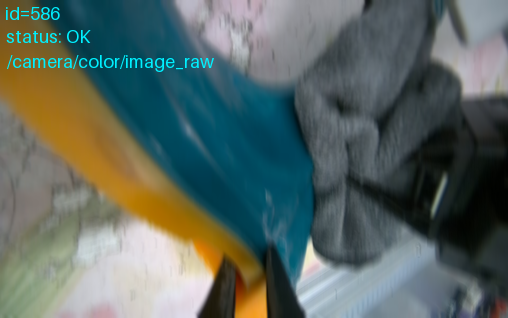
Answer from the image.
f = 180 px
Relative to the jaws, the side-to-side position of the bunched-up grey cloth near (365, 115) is 70 mm right.
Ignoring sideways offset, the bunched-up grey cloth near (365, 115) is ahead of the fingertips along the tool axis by 44 mm.
